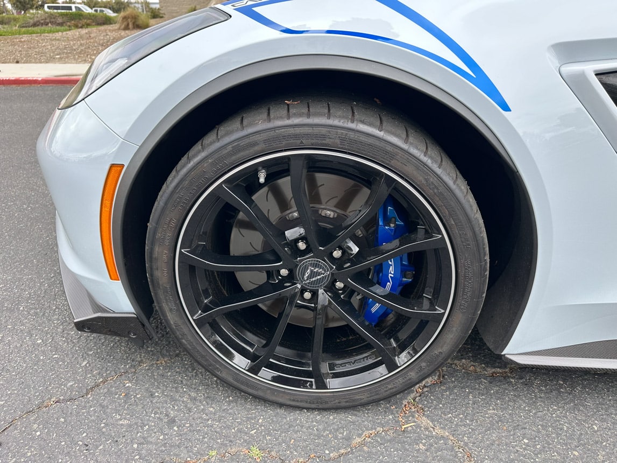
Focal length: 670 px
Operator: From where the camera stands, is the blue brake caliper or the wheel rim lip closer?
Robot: the wheel rim lip
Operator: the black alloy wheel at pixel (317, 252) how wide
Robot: 0.66 metres
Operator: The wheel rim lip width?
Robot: 0.50 metres
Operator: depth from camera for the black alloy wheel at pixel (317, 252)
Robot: 1.27 metres
